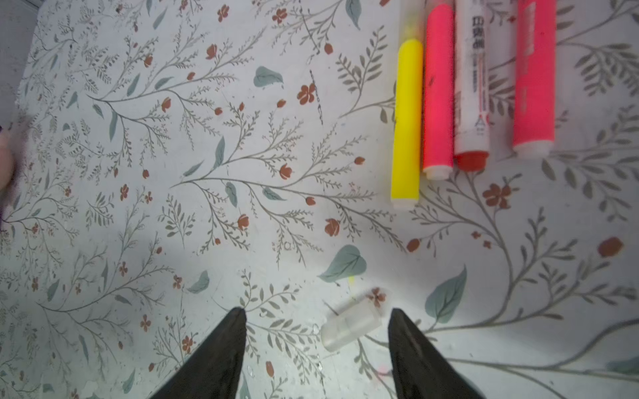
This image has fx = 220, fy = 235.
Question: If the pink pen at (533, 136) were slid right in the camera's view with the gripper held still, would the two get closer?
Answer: no

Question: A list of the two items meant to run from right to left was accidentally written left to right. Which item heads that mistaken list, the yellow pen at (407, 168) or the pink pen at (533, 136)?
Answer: the yellow pen

